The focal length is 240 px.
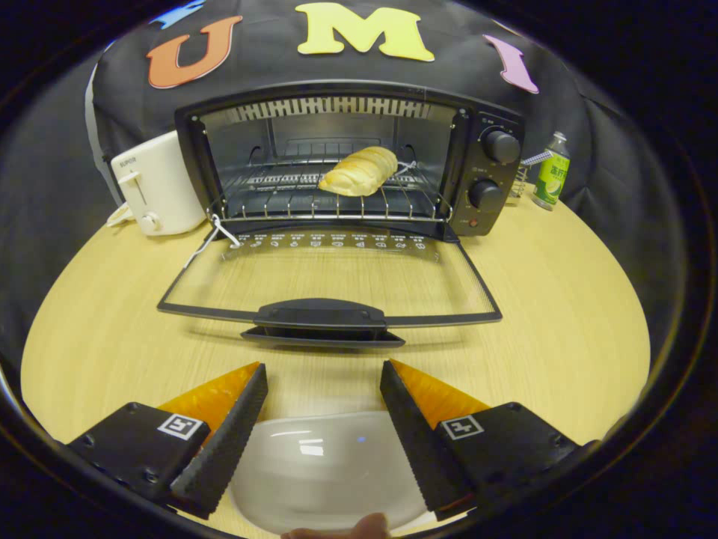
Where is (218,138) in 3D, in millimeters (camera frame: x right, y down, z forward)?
(-140, -161, 183)

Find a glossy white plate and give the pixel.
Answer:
(324, 469)

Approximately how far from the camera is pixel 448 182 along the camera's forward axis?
213 millimetres

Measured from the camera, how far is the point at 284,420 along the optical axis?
0.376 feet

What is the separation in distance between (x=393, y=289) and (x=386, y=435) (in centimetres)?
14.0

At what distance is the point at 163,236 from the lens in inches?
10.19

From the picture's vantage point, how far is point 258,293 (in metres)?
0.198

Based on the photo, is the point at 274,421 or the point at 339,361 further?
the point at 339,361

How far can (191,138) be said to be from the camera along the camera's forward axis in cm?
14.7

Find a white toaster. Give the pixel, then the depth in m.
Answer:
(155, 184), 0.187 m

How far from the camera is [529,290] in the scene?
222 millimetres

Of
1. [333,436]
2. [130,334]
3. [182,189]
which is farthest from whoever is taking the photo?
[182,189]

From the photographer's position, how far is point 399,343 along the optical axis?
0.471 feet

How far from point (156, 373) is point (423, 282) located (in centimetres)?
25.8

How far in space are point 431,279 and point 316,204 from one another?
0.145 m

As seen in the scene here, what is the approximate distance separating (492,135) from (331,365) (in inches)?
10.11

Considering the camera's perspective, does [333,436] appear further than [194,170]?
No

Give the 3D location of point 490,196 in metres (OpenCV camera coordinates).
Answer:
(0.131, -0.081, 0.200)

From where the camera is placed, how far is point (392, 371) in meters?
0.129
